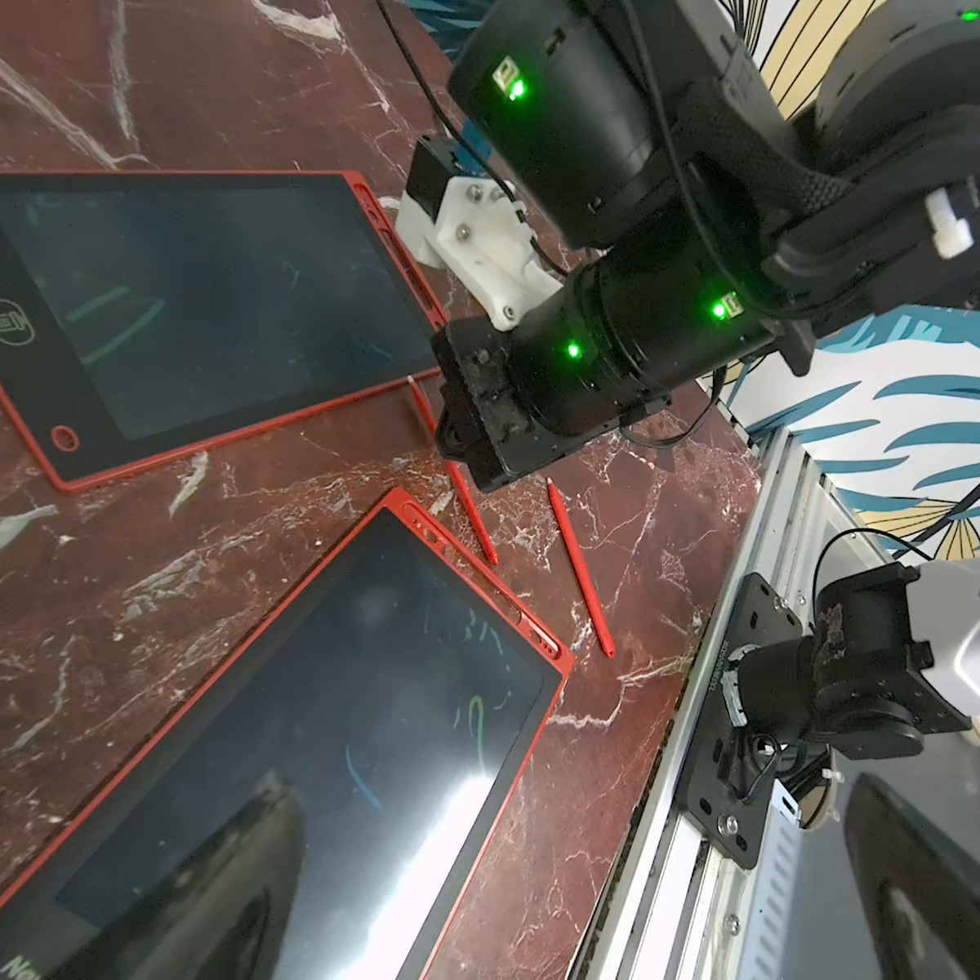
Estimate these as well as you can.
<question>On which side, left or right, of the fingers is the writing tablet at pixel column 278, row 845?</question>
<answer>To reach the writing tablet at pixel column 278, row 845, the hand has to go left.</answer>
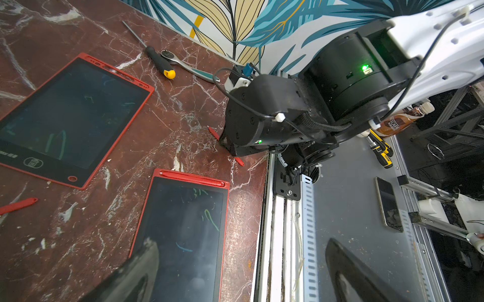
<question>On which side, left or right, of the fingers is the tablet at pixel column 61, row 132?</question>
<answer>To reach the tablet at pixel column 61, row 132, the hand has to go left.</answer>
